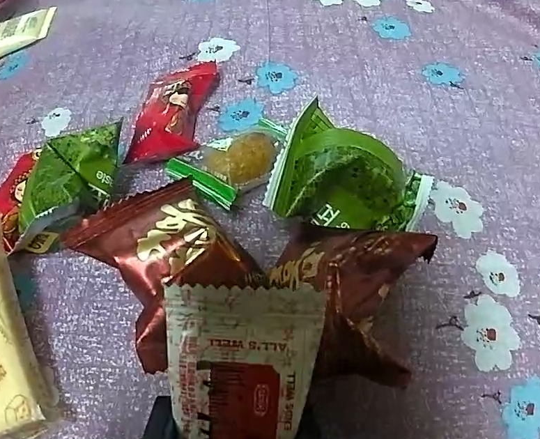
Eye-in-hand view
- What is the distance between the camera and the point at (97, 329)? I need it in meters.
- About 0.137 meters
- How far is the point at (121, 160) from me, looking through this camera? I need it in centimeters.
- About 17.8 centimeters
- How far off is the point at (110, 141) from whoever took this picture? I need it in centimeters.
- About 14.7 centimeters
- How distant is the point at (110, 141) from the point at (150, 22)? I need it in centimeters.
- About 13.8 centimeters
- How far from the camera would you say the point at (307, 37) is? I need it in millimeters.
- About 221 millimeters
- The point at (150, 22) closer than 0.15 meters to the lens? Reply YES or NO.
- NO
